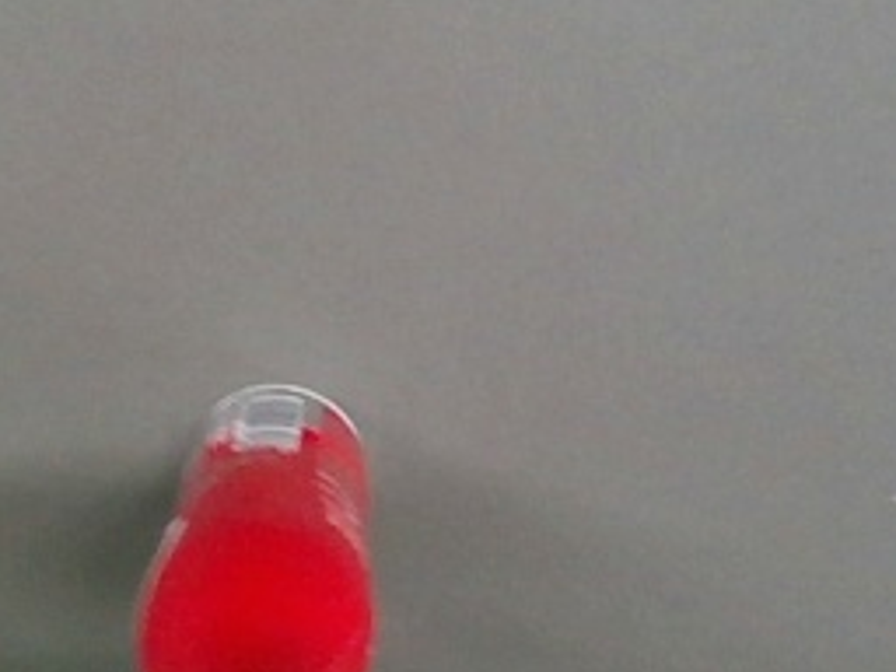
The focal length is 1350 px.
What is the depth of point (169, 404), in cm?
39.7
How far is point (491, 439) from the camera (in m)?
0.397
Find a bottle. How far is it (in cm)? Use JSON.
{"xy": [260, 582], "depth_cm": 27.4}
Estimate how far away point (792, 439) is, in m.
0.394
